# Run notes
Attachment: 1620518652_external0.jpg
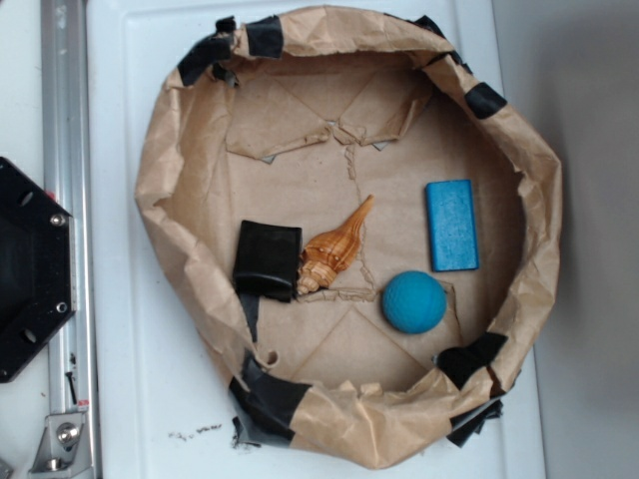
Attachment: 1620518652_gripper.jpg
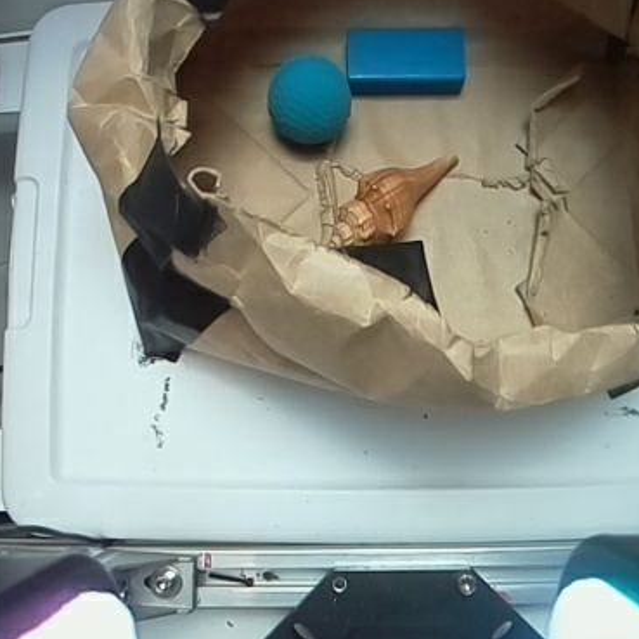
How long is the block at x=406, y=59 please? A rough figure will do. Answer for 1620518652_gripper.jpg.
At its longest, the block at x=406, y=59 measures roughly 7cm.
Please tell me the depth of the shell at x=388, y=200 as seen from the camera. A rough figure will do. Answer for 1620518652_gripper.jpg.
The depth at the shell at x=388, y=200 is 30cm.
